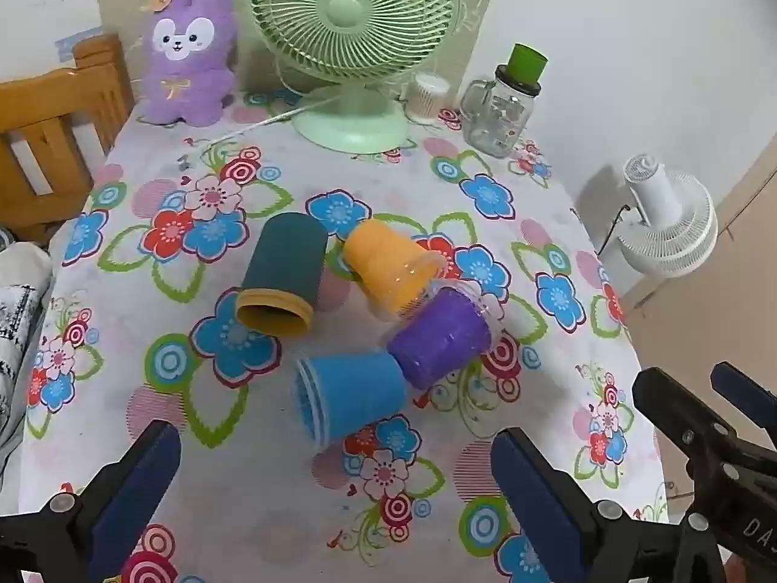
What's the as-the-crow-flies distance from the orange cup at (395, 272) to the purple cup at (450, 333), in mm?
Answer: ~67 mm
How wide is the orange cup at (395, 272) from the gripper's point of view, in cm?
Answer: ~6.3 cm
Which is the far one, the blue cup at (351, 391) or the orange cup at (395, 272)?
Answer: the orange cup
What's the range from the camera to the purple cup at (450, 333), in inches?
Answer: ~11.5 in
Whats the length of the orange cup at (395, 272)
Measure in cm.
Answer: ~9.1 cm
